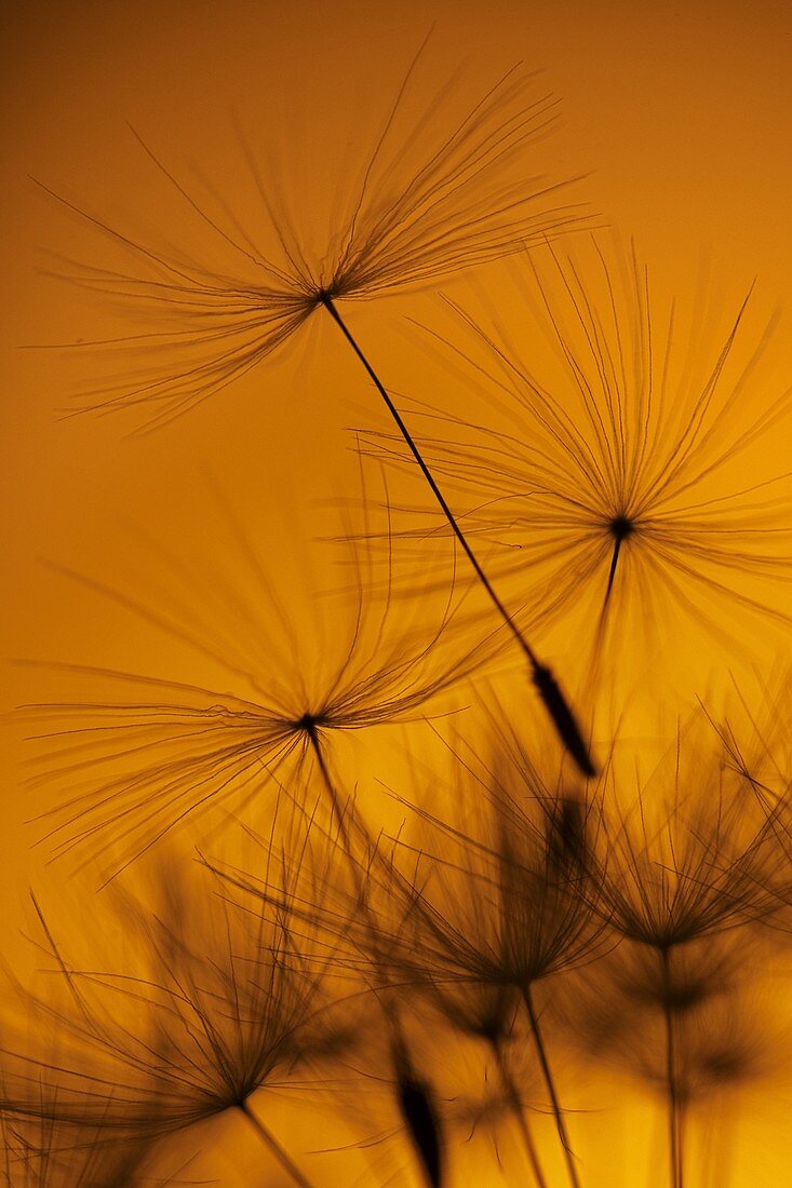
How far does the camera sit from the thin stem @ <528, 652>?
Roughly 3.5 cm.
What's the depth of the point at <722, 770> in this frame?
Close to 3.4 cm.
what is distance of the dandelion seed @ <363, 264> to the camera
Roughly 3.8 cm from the viewpoint.
